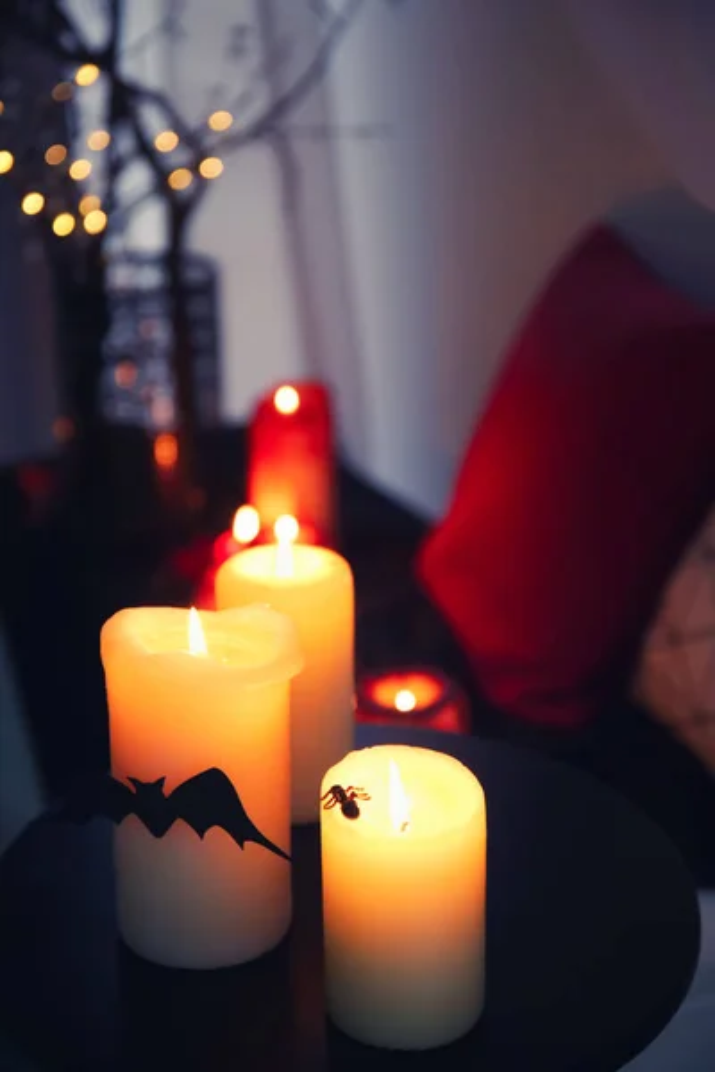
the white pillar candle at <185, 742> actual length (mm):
148
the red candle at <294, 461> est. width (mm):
64
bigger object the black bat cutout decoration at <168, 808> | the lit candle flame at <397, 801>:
black bat cutout decoration
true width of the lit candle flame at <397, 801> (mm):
7
